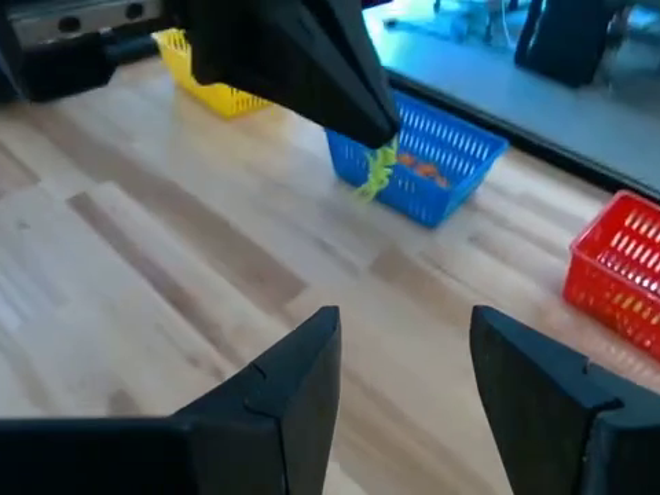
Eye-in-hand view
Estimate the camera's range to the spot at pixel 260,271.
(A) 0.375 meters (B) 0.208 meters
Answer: (A) 0.375 meters
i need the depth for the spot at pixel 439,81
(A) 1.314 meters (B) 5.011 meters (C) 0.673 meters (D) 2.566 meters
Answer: (D) 2.566 meters
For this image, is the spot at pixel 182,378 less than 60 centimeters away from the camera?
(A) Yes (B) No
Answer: (A) Yes
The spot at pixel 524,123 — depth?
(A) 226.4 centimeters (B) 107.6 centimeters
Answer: (A) 226.4 centimeters
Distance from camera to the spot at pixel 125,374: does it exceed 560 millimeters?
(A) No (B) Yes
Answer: (A) No
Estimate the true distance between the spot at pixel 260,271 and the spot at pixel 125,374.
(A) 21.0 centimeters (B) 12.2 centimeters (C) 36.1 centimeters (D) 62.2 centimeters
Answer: (B) 12.2 centimeters
